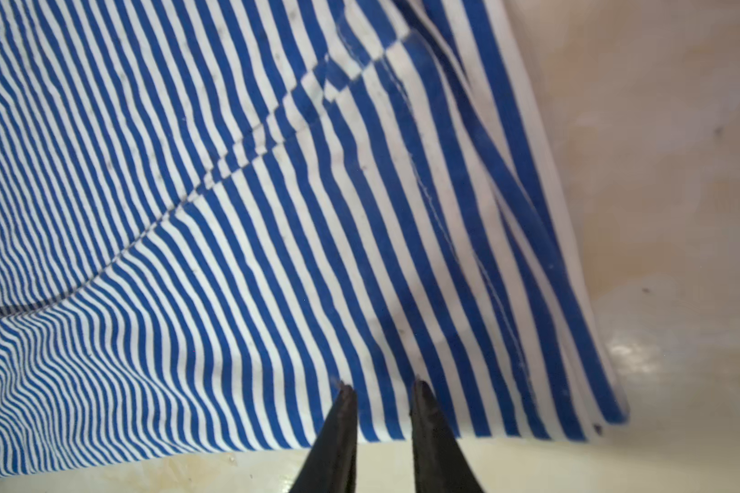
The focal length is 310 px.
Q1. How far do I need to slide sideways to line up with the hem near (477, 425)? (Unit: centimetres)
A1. 3cm to the right.

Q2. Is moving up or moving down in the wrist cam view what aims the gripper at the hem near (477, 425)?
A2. Down.

